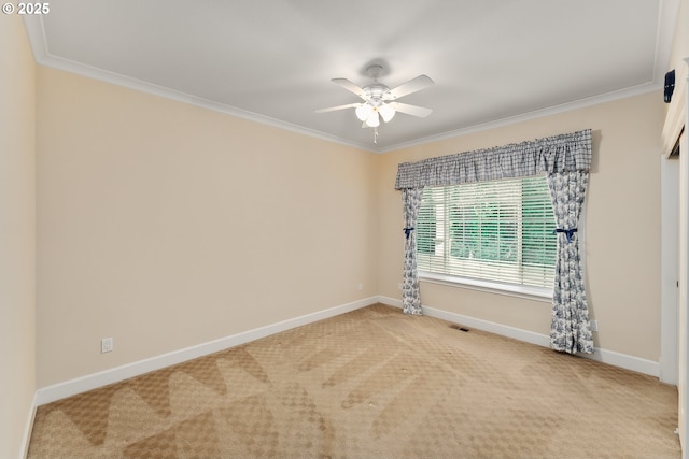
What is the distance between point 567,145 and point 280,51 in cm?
288

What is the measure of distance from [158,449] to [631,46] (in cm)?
405

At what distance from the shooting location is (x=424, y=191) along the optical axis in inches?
178

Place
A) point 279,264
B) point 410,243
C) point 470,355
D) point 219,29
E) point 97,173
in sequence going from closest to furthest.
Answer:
1. point 219,29
2. point 97,173
3. point 470,355
4. point 279,264
5. point 410,243

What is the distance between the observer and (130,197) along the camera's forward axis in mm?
2664

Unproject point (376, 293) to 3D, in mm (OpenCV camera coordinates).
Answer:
(524, 1067, 5070)

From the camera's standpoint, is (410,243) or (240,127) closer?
(240,127)

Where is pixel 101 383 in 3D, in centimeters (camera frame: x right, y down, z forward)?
(-198, 126, 251)

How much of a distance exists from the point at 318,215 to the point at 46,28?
294 centimetres

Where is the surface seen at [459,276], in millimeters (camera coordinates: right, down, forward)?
(1571, 649, 4207)

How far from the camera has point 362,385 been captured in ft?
8.42

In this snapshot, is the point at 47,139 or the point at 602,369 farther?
the point at 602,369

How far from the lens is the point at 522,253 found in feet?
11.8

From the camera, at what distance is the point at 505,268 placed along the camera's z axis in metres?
3.77

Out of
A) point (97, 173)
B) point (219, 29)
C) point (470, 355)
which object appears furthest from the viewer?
point (470, 355)

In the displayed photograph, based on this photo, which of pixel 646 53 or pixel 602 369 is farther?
pixel 602 369

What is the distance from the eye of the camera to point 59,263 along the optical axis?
234 cm

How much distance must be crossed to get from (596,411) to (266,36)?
3.49 meters

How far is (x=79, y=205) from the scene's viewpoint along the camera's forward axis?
2414mm

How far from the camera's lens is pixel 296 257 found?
3.95 metres

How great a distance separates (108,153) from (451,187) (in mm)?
3825

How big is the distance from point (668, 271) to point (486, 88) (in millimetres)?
2179

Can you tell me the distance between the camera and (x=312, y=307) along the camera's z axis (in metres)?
4.14
